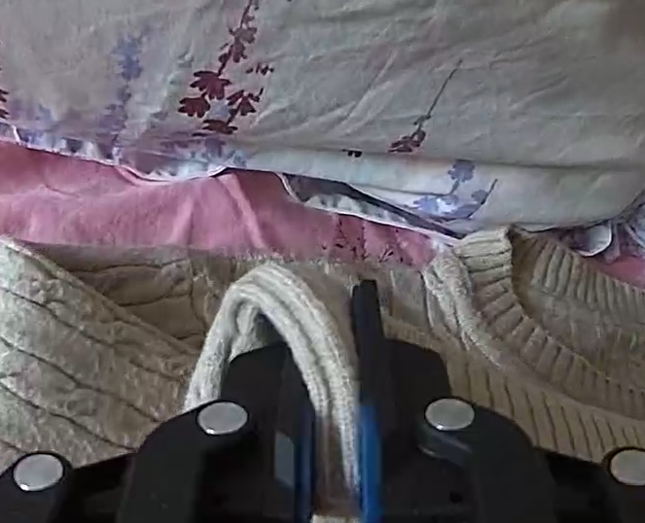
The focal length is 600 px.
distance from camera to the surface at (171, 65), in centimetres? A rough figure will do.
14

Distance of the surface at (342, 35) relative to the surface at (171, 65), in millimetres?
42

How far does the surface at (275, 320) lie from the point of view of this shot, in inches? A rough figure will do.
4

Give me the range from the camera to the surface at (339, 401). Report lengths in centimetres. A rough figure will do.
9

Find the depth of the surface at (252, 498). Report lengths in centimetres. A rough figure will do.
7

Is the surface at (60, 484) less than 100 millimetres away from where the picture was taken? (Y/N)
Y

